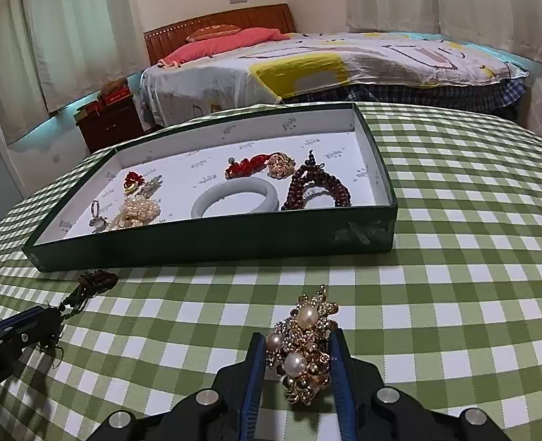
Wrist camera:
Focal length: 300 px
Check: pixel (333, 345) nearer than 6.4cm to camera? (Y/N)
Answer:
N
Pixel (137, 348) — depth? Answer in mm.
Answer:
145mm
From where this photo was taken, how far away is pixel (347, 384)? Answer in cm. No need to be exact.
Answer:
7cm
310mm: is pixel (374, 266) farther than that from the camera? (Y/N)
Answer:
N
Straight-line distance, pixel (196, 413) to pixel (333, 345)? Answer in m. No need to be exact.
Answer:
0.06m
